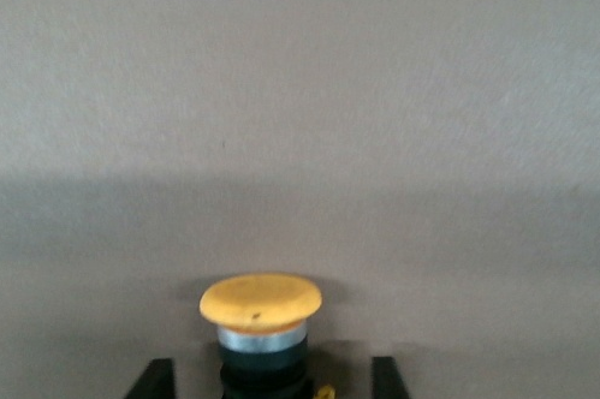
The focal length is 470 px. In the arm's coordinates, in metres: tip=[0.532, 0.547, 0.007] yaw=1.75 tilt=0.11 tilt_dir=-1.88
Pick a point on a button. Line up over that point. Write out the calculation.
Button: pixel (261, 361)
Going straight down, the gripper lands at: (272, 374)
Offset right in the picture ~ 0.000 m
Offset up in the picture ~ 0.013 m
Picture right, in the arm's axes = (cos(yaw), sin(yaw)) = (cos(1.75), sin(1.75)) = (-0.178, 0.984)
Picture up, in the arm's axes = (-sin(yaw), cos(yaw)) = (-0.984, -0.178)
Move = offset right * picture right + offset up * picture up = 0.000 * (-0.178, 0.984) + 0.013 * (-0.984, -0.178) = (-0.013, -0.002) m
Target = tip + move = (0.532, 0.547) + (-0.013, -0.002) = (0.519, 0.545) m
Length of the move = sqrt((-0.013)**2 + (-0.002)**2) = 0.013 m
Lined up already (within 0.02 m)? 0.013 < 0.02, so yes
